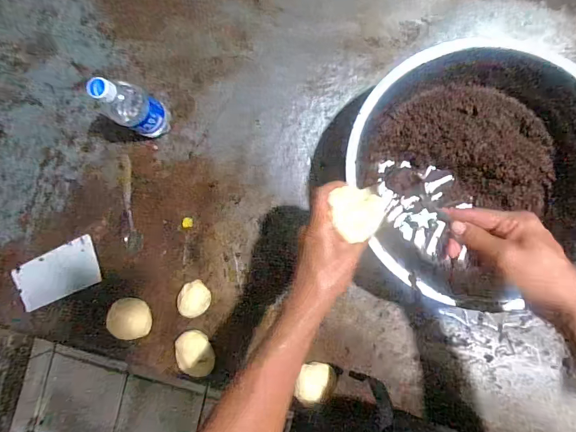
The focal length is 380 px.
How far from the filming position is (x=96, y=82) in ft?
1.62

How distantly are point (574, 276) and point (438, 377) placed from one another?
323 mm

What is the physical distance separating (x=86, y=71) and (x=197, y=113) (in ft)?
0.70

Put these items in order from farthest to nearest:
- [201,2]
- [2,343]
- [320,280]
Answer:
[2,343] > [201,2] > [320,280]

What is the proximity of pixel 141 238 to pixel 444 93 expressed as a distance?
1.828 feet

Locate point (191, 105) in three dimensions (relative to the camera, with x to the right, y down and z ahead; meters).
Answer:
(-0.165, -0.190, 0.651)

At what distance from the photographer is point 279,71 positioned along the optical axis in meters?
0.64

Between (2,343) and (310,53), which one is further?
(2,343)

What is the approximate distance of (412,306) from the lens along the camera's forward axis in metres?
0.61

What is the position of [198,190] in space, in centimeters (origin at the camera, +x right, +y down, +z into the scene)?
(-15.4, -4.5, 65.8)

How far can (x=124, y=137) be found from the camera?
26.44 inches

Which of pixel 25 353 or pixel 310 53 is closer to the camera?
pixel 310 53

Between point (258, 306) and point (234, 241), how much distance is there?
116mm

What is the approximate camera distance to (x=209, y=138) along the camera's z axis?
65.3 centimetres

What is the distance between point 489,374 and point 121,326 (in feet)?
1.89

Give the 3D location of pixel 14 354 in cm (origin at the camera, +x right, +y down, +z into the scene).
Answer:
(-90.2, 45.7, 131.1)

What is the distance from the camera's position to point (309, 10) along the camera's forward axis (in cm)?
64.1

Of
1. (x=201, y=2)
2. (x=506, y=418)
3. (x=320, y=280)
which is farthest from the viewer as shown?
(x=201, y=2)

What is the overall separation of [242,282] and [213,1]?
0.48 metres

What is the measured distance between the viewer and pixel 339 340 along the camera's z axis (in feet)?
2.02

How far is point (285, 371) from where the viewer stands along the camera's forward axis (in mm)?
408

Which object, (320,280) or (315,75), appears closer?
(320,280)

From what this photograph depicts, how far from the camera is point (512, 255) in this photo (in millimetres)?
361
